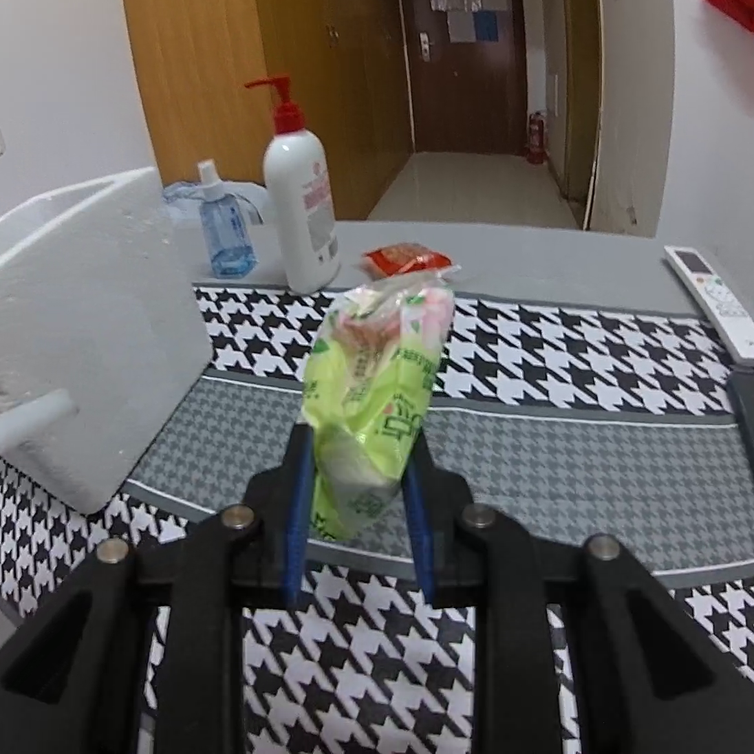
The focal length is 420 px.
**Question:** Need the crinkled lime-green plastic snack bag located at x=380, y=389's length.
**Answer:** 8.8 centimeters end to end.

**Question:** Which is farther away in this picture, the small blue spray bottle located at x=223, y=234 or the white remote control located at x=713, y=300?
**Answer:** The small blue spray bottle, by depth.

